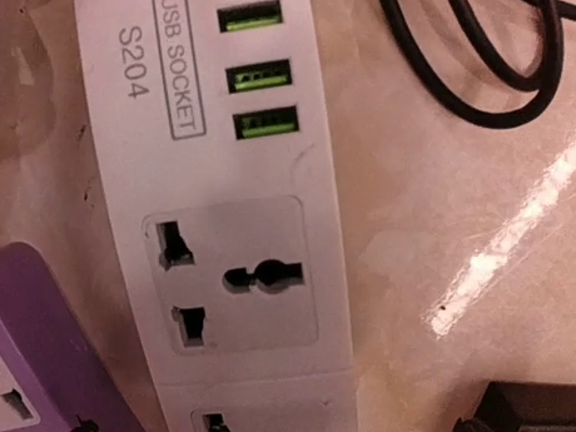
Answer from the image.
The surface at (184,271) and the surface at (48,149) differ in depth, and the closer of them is the surface at (184,271).
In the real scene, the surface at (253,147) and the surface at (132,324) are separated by 7.6cm, point to point.
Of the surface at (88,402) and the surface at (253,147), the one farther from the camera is the surface at (88,402).
